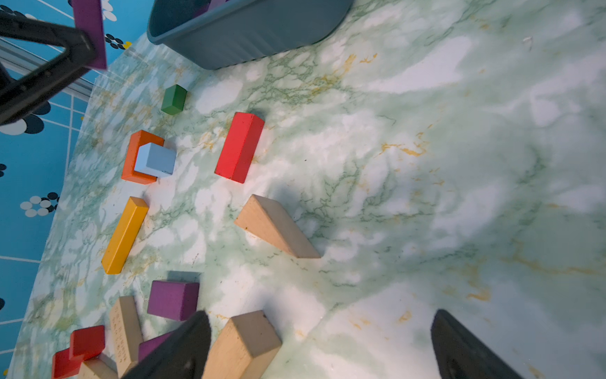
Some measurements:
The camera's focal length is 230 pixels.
Depth reading at point (x=453, y=127)? A rough figure will do.
5in
Guess how far point (x=507, y=200) is from the lens. A rough figure will do.
4in
How far away does point (x=549, y=29) sit from the point where this was shot? A rough figure will do.
5in
Camera-to-point (x=356, y=48) range? A rough figure will do.
7in
